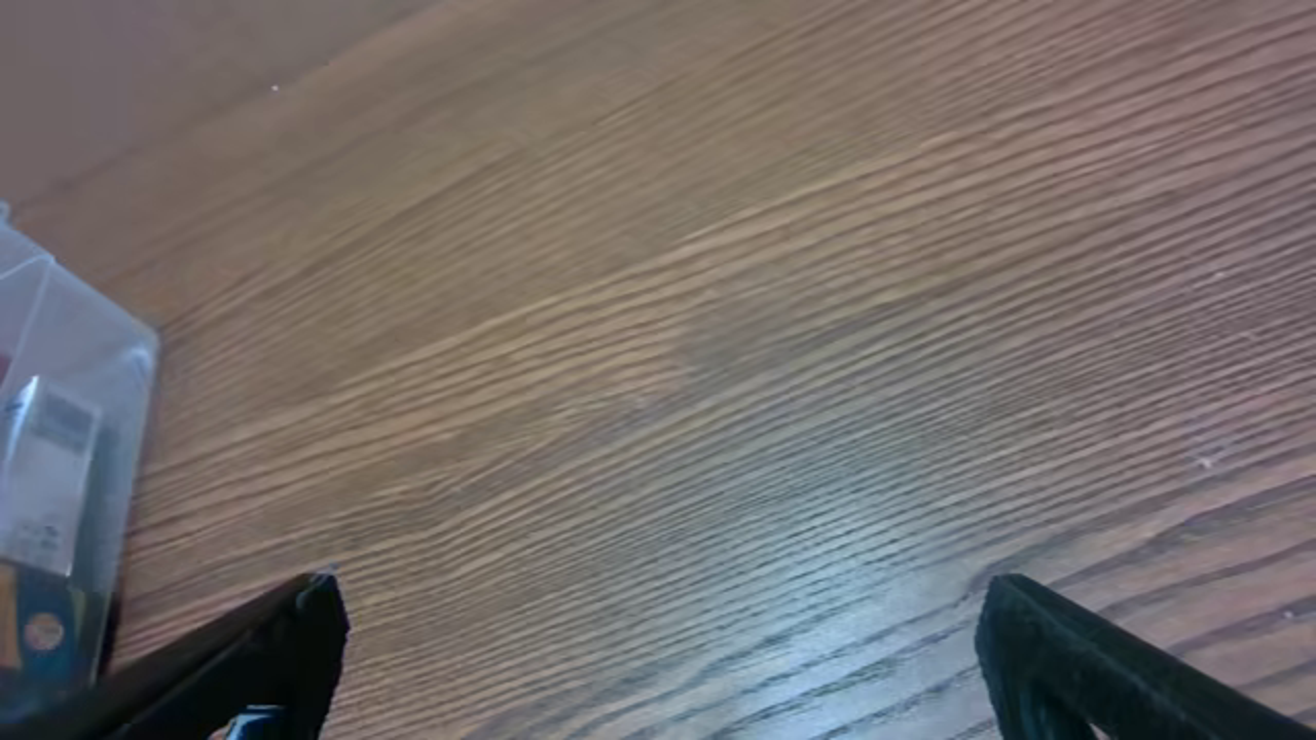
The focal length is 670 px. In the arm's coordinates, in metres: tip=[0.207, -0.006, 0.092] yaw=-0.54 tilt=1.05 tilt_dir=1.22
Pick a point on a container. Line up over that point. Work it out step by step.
Container: pixel (60, 473)
Going straight down, the gripper lands at: (774, 705)
Offset right in the image ~ -0.304 m
Offset up in the image ~ 0.098 m
Image right, in the arm's axes = (cos(yaw), sin(yaw)) = (cos(-0.54), sin(-0.54)) = (0.858, -0.514)
Image up, in the arm's axes = (-sin(yaw), cos(yaw)) = (0.514, 0.858)
Move = offset right * image right + offset up * image up = -0.304 * (0.858, -0.514) + 0.098 * (0.514, 0.858) = (-0.210, 0.240) m
Target = tip + move = (0.207, -0.006) + (-0.210, 0.240) = (-0.003, 0.234) m
Length of the move = sqrt((-0.210)**2 + 0.240**2) = 0.319 m
Lined up before the move (within 0.02 m)? 0.319 >= 0.02, so no
